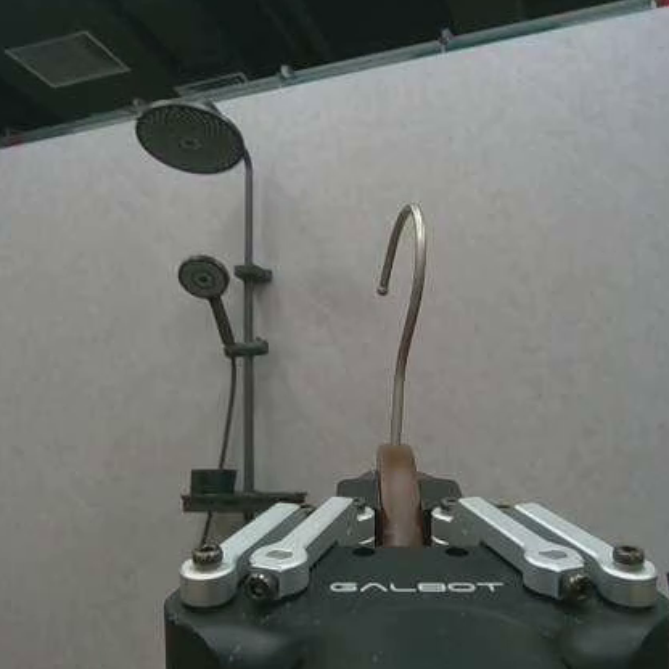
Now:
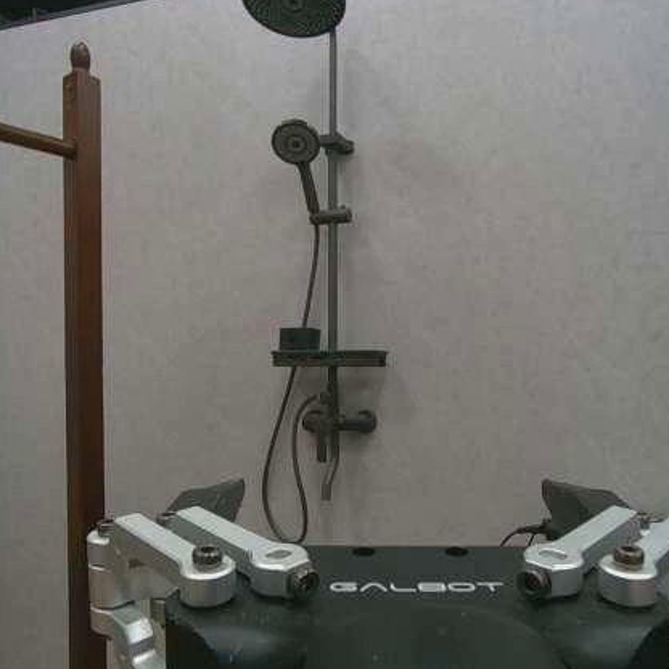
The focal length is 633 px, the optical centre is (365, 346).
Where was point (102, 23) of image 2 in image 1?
[34, 155]
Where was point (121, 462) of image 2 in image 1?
[32, 613]
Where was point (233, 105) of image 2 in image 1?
[155, 234]
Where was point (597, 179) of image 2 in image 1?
[516, 306]
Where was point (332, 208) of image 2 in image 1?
[247, 340]
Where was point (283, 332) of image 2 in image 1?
[196, 474]
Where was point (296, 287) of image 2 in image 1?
[215, 421]
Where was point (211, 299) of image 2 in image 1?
[129, 435]
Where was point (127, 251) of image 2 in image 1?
[47, 384]
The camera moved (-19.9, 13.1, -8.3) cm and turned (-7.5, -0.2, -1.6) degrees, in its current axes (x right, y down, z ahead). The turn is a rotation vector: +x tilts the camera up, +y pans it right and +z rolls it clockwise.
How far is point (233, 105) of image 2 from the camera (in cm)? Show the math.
Same point in image 1: (155, 234)
Lens distortion: small
Corrected for the turn = (155, 234) rotated by (7.5, 0.2, 1.6) degrees = (155, 140)
Shift in x = 155 - 233 = -78 px
Pixels from centre = 155 - 365 = -210 px
Depth = (focal length · move right - pixels from centre · move ahead) / shift = (633 · (-19.9) - (-210) · (-8.3)) / (-78) = (-12596.7 - 1743) / (-78) = -14339.7 / (-78) = 183.8 cm
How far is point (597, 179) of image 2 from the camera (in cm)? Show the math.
Same point in image 1: (516, 306)
Lens distortion: small
Corrected for the turn = (516, 306) rotated by (7.5, 0.2, 1.6) degrees = (523, 226)
Shift in x = 523 - 597 = -74 px
Pixels from centre = 523 - 365 = 158 px
Depth = (focal length · move right - pixels from centre · move ahead) / shift = (633 · (-19.9) - 158 · (-8.3)) / (-74) = (-12596.7 - (-1311.4)) / (-74) = -11285.3 / (-74) = 152.5 cm
